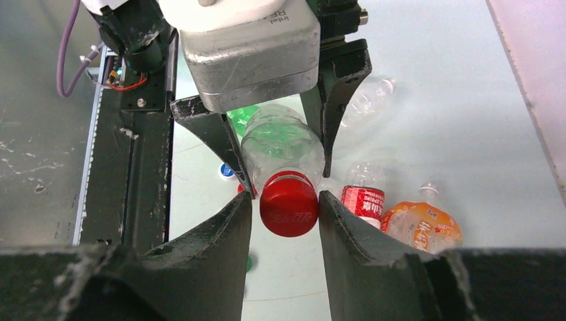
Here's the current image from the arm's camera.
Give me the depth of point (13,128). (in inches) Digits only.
18.1
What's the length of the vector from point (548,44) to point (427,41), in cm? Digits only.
22.5
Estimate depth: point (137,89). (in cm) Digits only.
50.0
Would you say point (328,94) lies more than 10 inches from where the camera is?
No
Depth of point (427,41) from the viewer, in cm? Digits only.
61.9
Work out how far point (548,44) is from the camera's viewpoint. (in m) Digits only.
0.571
